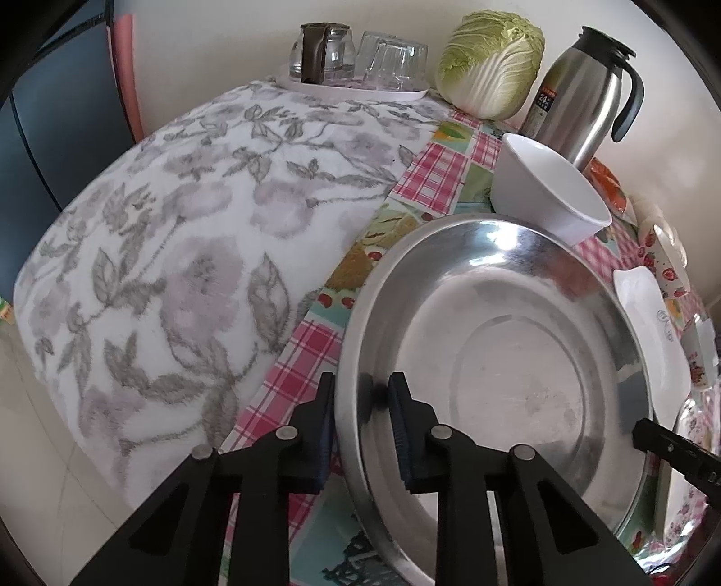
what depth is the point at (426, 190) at 21.4 cm.
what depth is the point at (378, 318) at 12.6 cm.
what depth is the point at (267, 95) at 29.8 cm.
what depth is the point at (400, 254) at 13.0 cm.
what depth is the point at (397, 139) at 25.4 cm.
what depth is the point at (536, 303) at 17.0 cm.
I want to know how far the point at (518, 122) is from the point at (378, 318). 55.3 cm.
